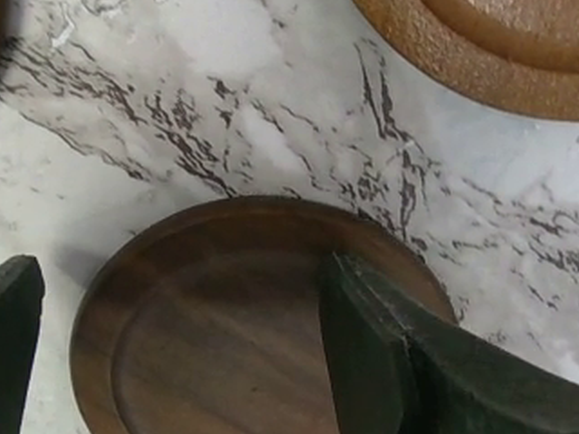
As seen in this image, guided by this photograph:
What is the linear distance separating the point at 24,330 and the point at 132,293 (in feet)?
0.090

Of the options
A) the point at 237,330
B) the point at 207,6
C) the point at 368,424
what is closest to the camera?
the point at 368,424

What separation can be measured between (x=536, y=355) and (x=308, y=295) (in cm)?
5.8

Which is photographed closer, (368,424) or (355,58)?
(368,424)

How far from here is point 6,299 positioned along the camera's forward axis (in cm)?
11.9

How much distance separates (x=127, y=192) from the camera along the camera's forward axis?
151 mm

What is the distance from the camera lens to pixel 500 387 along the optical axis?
8.2 cm

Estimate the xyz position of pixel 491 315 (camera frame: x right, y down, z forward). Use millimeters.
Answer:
(45, 22, 168)

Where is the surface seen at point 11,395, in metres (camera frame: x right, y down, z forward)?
(-0.049, 0.031, 0.122)

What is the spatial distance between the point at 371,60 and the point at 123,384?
91 millimetres

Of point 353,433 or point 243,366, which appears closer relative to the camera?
point 353,433

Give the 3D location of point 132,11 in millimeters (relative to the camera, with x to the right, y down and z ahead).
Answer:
(-30, -40, 134)

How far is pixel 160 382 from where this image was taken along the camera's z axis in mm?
165

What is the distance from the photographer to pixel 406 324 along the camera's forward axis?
0.105 meters

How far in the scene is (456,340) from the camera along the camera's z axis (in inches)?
3.92

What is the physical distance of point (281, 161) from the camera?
15.0 centimetres

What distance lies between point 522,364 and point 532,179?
7.0 cm

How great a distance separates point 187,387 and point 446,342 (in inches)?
3.31

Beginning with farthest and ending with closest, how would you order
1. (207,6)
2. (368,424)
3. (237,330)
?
1. (237,330)
2. (207,6)
3. (368,424)

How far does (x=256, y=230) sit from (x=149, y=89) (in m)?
0.036

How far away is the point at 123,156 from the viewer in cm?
14.7

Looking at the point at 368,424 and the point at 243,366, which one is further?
the point at 243,366

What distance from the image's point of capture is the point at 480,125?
14.8 cm
